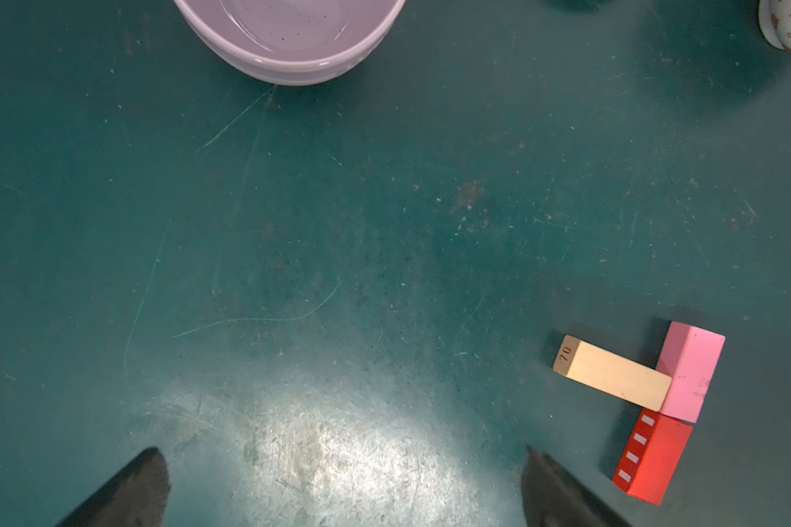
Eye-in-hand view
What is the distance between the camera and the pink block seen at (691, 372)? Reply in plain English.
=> Seen from the camera, the pink block seen at (691, 372) lies at a depth of 243 mm.
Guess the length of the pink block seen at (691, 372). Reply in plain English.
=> In the real world, the longest dimension of the pink block seen at (691, 372) is about 58 mm.
